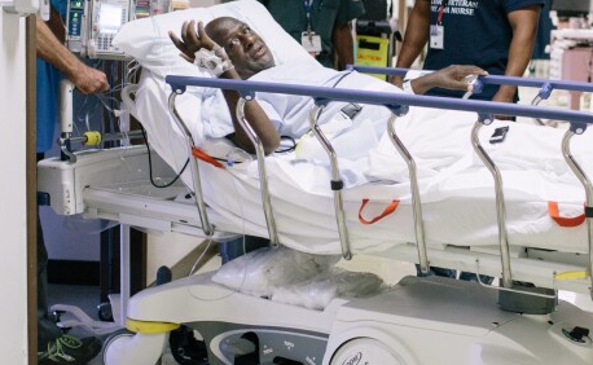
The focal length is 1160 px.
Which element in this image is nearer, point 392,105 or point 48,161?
point 392,105

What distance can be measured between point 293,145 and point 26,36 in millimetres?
814

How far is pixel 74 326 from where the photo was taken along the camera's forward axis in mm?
4055

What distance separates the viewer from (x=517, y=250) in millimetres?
2856

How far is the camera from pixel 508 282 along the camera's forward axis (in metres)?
2.86

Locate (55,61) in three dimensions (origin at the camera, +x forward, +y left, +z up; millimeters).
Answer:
(3473, 709, 358)

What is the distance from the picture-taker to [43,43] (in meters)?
3.44

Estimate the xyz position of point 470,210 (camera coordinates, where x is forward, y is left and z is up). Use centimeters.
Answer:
(284, -43, -7)

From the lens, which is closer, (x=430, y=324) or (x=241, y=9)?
(x=430, y=324)

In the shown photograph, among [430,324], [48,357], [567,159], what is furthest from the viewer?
[48,357]

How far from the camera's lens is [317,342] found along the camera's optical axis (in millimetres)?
3274

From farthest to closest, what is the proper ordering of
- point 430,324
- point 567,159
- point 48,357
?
point 48,357
point 430,324
point 567,159

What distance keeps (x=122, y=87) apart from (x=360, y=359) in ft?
4.47

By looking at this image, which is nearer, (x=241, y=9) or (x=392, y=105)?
(x=392, y=105)

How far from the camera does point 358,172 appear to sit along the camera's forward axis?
3.06 metres

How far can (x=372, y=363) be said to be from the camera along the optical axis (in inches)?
122

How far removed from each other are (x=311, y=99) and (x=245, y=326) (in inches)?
27.8

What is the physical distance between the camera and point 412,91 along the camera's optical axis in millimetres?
3463

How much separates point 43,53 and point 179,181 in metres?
0.65

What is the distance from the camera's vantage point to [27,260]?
3.23m

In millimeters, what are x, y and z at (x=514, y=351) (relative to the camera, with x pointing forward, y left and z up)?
(2918, -553, -429)

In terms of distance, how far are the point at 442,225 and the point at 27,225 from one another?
3.75 feet

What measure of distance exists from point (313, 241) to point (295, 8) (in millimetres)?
2103
